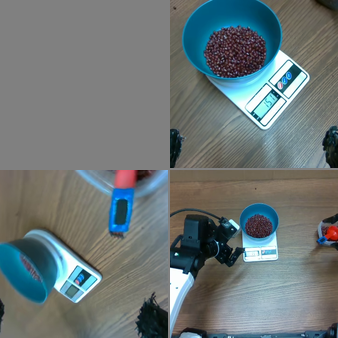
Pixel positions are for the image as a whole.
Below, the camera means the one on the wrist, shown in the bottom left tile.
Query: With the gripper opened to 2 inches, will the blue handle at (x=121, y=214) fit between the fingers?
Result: yes
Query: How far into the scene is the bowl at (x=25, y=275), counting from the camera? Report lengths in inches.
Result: 17.0 inches
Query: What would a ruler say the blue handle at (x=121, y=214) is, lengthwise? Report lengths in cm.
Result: 4.5 centimetres
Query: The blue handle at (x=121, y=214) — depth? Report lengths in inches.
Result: 6.3 inches
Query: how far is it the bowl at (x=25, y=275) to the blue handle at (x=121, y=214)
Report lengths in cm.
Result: 34.5 centimetres
